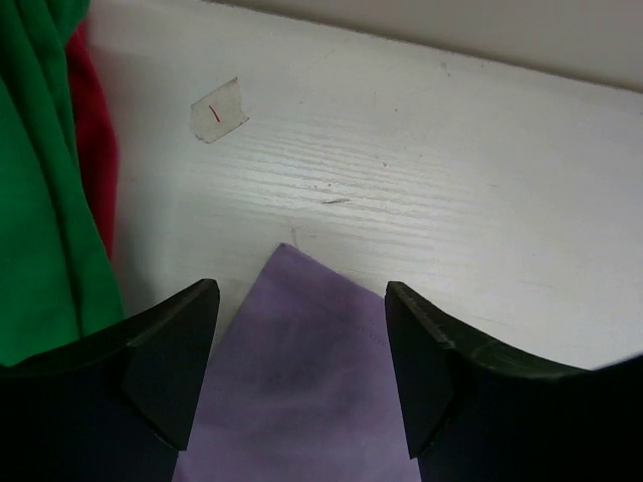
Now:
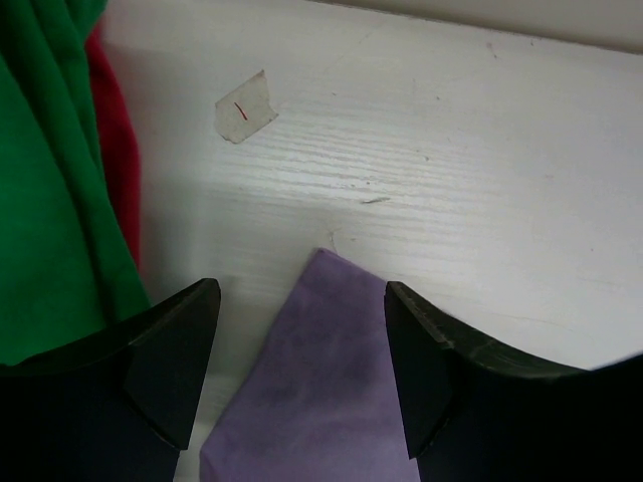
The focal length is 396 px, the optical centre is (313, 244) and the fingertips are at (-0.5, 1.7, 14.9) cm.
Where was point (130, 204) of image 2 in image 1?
[105, 196]
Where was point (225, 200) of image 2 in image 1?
[196, 195]
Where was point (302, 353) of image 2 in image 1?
[262, 342]
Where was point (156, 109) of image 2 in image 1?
[135, 108]
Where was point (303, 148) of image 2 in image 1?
[271, 150]
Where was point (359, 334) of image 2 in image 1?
[316, 325]
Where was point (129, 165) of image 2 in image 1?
[106, 158]
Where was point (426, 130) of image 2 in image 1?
[385, 138]
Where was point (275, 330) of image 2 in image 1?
[237, 319]
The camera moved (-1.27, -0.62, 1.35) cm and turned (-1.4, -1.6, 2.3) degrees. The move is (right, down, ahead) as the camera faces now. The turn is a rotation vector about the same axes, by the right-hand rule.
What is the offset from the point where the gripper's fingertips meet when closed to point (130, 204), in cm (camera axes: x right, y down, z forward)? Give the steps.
Same point in image 1: (105, 196)
Lens distortion: small
Corrected for the turn = (105, 196) rotated by (1.4, 1.6, -2.3) degrees = (116, 195)
Shift in x = 116 - 130 = -14 px
Pixels from centre = 116 - 313 = -197 px
Depth = (focal length · move right - pixels from centre · move ahead) / shift = (396 · (-1.27) - (-197) · 1.35) / (-14) = (-502.92 - (-265.95)) / (-14) = -236.97 / (-14) = 16.9 cm
Right of the camera = (x - centre x) · depth / focal length = (130 - 313) · 16.9 / 396 = -7.8 cm
Down from the camera = (y - centre y) · depth / focal length = (204 - 244) · 16.9 / 396 = -1.7 cm
From the fingertips = (right, down, depth) - fingertips = (-7.8, -1.7, 16.9) - (-0.5, 1.7, 14.9) = (-7.3, -3.4, 2.0) cm
Between the fingers? no
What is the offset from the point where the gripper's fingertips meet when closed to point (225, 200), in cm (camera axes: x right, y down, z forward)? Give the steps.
Same point in image 1: (196, 195)
Lens distortion: small
Corrected for the turn = (196, 195) rotated by (1.4, 1.6, -2.3) degrees = (206, 190)
Shift in x = 206 - 225 = -19 px
Pixels from centre = 206 - 313 = -107 px
Depth = (focal length · move right - pixels from centre · move ahead) / shift = (396 · (-1.27) - (-107) · 1.35) / (-19) = (-502.92 - (-144.45)) / (-19) = -358.47 / (-19) = 18.9 cm
Right of the camera = (x - centre x) · depth / focal length = (225 - 313) · 18.9 / 396 = -4.2 cm
Down from the camera = (y - centre y) · depth / focal length = (200 - 244) · 18.9 / 396 = -2.1 cm
From the fingertips = (right, down, depth) - fingertips = (-4.2, -2.1, 18.9) - (-0.5, 1.7, 14.9) = (-3.7, -3.8, 4.0) cm
Between the fingers? no
